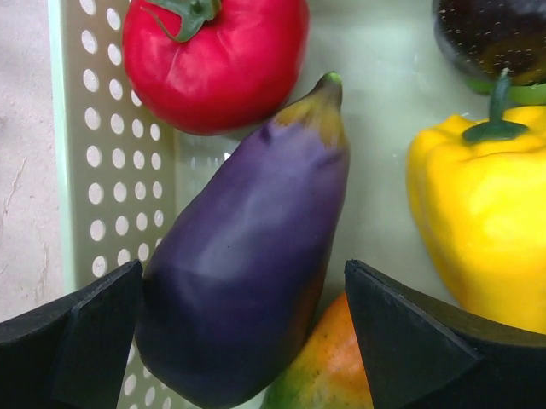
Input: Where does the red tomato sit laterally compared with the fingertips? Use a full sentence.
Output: To be in line with the red tomato, the fingertips should slide 1.0cm to the left.
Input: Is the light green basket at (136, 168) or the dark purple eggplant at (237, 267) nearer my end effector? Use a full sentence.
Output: Checking the light green basket at (136, 168) against the dark purple eggplant at (237, 267), the one nearer my gripper is the dark purple eggplant.
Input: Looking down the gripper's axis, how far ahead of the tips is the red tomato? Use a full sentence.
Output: The approach depth from the fingertips to the red tomato is about 4.5cm.
